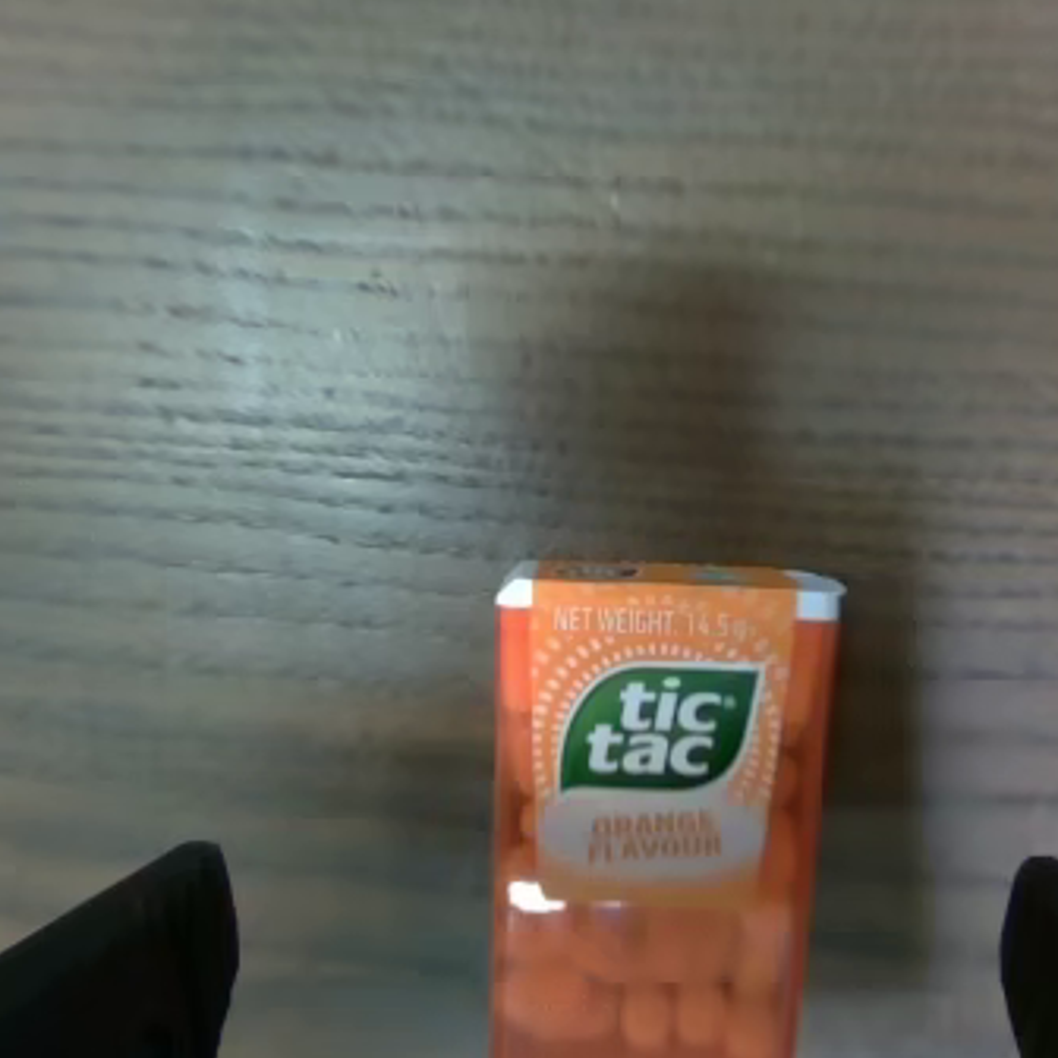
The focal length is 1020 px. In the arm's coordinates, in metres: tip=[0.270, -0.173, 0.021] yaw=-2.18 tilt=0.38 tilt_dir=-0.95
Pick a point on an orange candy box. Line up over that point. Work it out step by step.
Orange candy box: at (662, 732)
Where the gripper would land: (591, 856)
Gap right in the picture ≈ 0.008 m
Gap up in the picture ≈ 0.014 m
Picture right, in the arm's axes = (cos(yaw), sin(yaw)) = (cos(-2.18), sin(-2.18)) = (-0.572, -0.820)
Picture up, in the arm's axes = (-sin(yaw), cos(yaw)) = (0.820, -0.572)
Move = gap right · picture right + gap up · picture up = 0.008 · (-0.572, -0.820) + 0.014 · (0.820, -0.572) = (0.007, -0.015) m
New position = tip + move = (0.270, -0.173) + (0.007, -0.015) = (0.277, -0.188) m
Distance to move = √(0.007² + (-0.015)²) = 0.017 m
Lined up before moving (within 0.02 m)? 0.017 < 0.02, so yes
